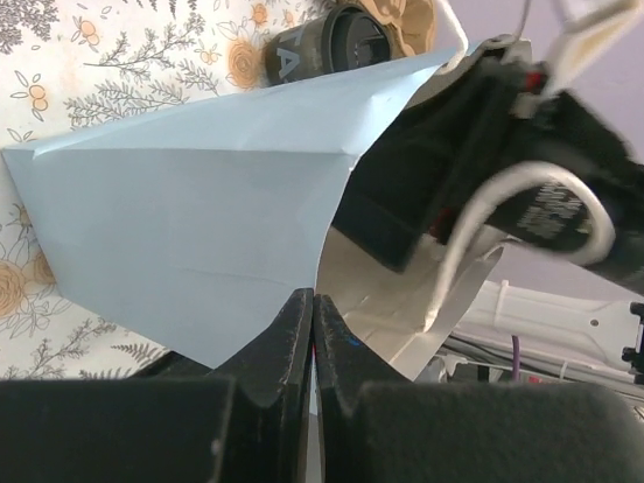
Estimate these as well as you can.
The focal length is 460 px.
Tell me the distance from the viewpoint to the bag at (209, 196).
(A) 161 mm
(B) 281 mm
A

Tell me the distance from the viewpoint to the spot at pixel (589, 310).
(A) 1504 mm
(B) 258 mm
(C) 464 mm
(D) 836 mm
C

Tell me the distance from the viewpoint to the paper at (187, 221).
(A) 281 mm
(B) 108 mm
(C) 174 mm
C

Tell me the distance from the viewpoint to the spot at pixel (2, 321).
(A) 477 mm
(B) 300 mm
B

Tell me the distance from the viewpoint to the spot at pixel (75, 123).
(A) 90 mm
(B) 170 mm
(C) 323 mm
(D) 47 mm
C

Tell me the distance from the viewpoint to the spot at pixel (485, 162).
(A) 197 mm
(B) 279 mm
A

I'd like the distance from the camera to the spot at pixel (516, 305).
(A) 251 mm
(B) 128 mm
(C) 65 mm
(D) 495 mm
D

